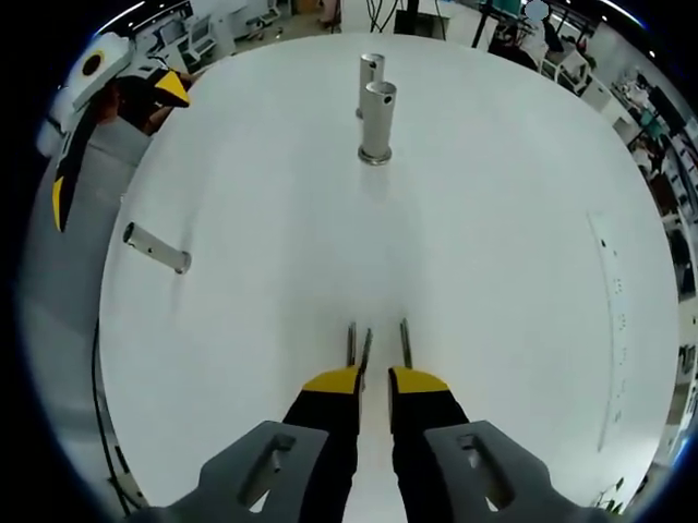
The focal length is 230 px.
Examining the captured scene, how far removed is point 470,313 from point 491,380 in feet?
0.162

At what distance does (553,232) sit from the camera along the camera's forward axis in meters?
0.154

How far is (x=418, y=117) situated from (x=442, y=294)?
17.1cm

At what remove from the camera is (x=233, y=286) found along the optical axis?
137mm

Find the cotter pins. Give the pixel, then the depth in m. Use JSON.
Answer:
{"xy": [365, 344], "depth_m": 0.128}

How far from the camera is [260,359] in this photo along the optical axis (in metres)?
0.124

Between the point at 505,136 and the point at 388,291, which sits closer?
the point at 388,291

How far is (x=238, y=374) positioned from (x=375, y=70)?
0.785ft

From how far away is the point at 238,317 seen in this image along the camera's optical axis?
0.430ft

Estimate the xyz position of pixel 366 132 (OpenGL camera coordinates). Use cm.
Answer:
(0.2, 9.3, -14.2)

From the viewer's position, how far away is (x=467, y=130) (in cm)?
18.5

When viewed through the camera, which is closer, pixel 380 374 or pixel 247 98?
pixel 380 374

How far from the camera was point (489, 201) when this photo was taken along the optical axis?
160mm

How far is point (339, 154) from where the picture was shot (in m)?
0.169

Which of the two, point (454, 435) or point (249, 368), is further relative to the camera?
point (249, 368)

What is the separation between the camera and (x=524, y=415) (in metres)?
0.111

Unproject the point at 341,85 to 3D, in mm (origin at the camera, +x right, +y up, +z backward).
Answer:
(-25, 207, -204)

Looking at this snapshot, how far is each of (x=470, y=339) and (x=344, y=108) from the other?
0.228 metres
